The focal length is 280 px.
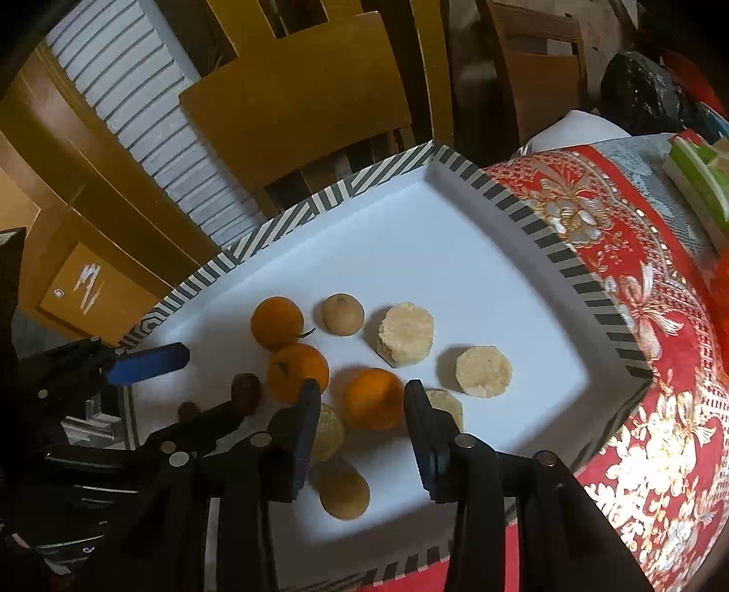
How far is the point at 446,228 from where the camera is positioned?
0.190 meters

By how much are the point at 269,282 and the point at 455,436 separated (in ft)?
0.581

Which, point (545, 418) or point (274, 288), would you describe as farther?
point (274, 288)

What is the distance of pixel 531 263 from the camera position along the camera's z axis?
15.6cm

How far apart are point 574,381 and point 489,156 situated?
2.486ft

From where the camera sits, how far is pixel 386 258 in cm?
19.2

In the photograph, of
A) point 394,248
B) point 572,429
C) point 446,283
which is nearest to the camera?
point 572,429

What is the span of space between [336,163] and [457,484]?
707 millimetres

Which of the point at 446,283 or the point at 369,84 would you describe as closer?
the point at 446,283

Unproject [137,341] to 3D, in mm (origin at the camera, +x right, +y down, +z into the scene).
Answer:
(-207, 26, 199)

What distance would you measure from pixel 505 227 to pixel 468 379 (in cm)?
10.7

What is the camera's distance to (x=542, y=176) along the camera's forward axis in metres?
0.192

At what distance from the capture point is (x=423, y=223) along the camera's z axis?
7.71 inches

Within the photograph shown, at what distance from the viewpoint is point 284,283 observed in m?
0.205

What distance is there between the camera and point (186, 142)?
397 millimetres

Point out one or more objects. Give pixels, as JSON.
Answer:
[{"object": "red patterned tablecloth", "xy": [638, 318]}]

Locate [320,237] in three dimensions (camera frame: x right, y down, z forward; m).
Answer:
(-0.032, -0.061, 0.214)

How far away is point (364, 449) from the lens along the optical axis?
0.144 metres
